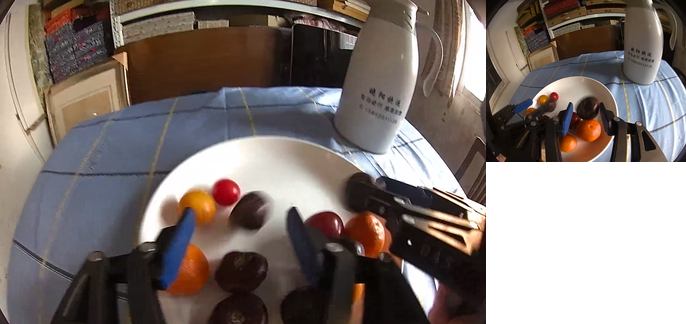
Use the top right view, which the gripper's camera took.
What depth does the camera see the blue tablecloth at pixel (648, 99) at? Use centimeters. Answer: It's 16.4cm away.
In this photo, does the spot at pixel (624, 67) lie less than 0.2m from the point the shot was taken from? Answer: no
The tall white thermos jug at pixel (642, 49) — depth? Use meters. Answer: It's about 0.143m away.
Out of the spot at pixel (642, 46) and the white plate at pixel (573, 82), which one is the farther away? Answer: The white plate at pixel (573, 82) is the more distant one.
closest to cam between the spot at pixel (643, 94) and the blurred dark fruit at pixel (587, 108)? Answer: Pretty sure it's the blurred dark fruit at pixel (587, 108).
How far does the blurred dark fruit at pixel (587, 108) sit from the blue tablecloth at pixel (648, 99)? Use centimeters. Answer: Looks like 18.2cm.
